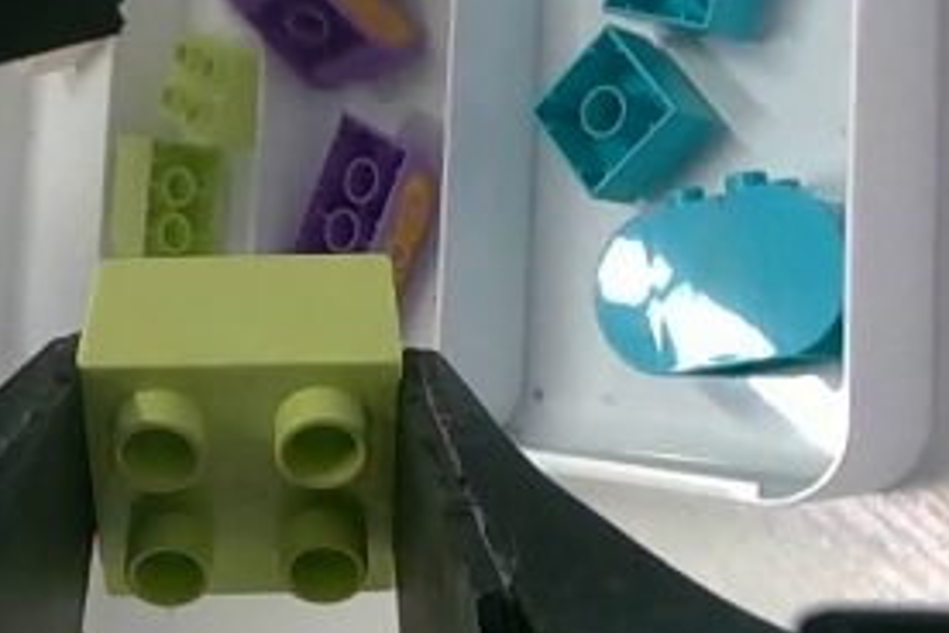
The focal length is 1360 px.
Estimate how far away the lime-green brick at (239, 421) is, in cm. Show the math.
Physical size ≈ 3.7 cm
Opposite edges: (237, 254), (242, 591)
Size in pixels = √((242 - 237)² + (591 - 254)²) = 337 px
Depth = focal length · physical size / size in pixels = 1360 · 3.7 / 337 = 14.9 cm
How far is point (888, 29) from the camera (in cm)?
28.9
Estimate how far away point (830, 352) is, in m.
0.288
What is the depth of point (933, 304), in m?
0.295
